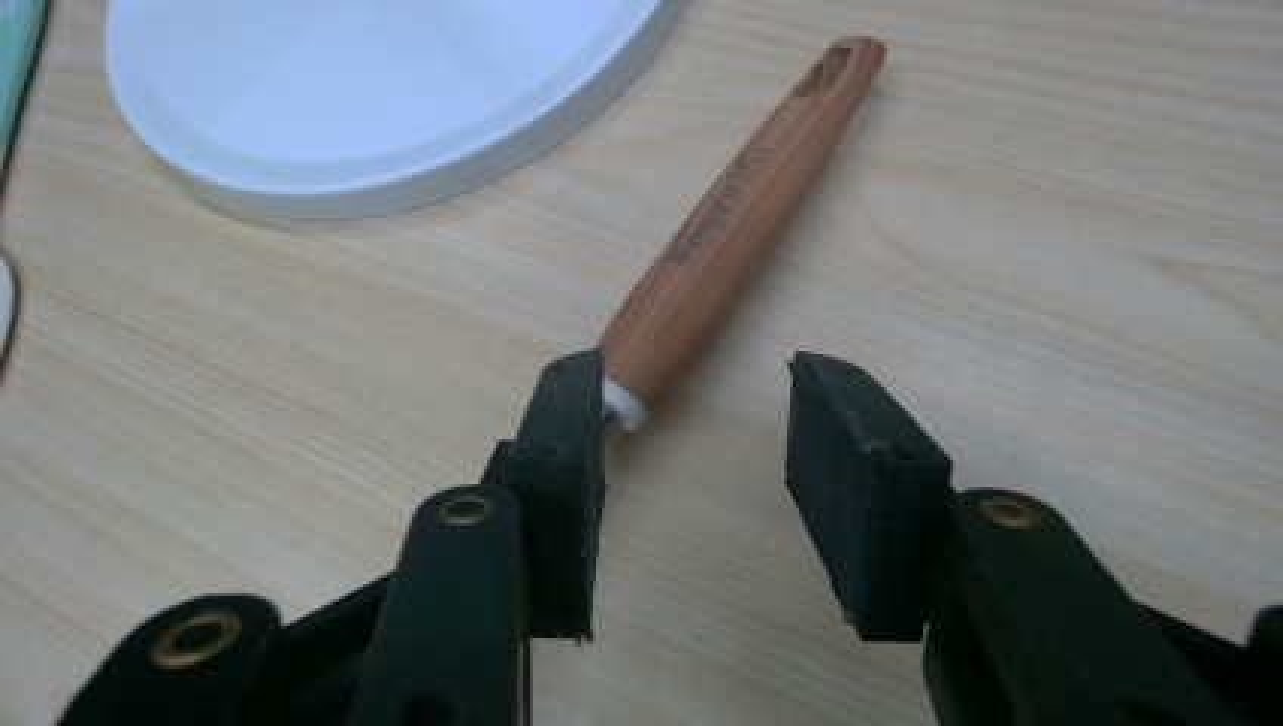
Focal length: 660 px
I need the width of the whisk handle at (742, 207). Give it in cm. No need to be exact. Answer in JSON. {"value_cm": 2}
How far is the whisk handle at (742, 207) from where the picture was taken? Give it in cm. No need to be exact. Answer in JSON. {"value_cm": 15}
